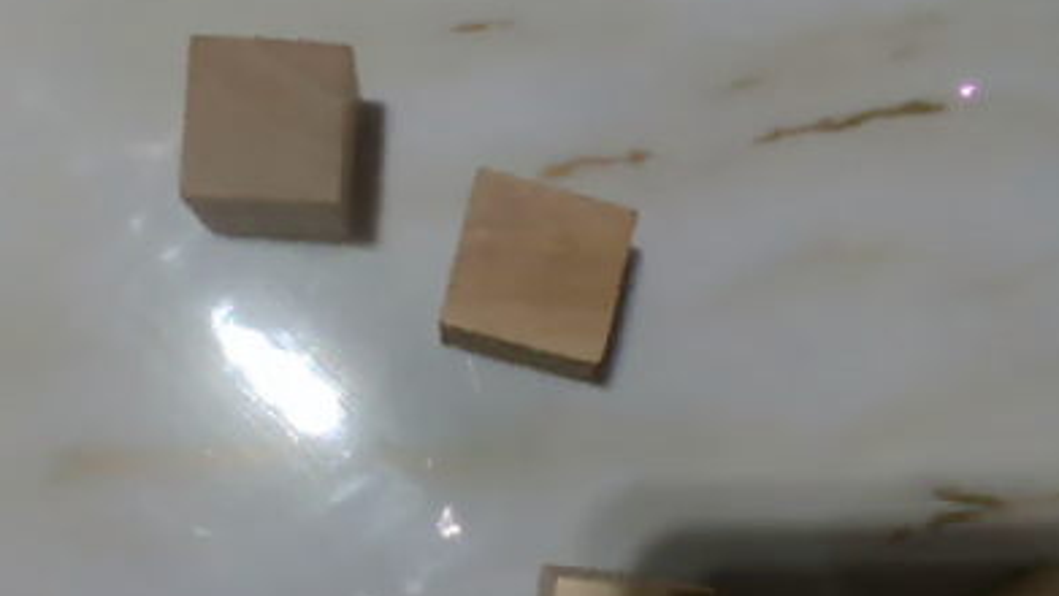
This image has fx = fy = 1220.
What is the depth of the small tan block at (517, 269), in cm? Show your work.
True span ≈ 3.0 cm
Edges: (459, 255), (622, 296)
Span in the image = √((622 - 459)² + (296 - 255)²) = 168 px
Depth = focal length · true span / span in the image = 1220 · 3.0 / 168 = 21.8 cm
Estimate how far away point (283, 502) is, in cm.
24.4
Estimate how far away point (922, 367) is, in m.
0.247
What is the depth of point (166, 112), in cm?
24.8
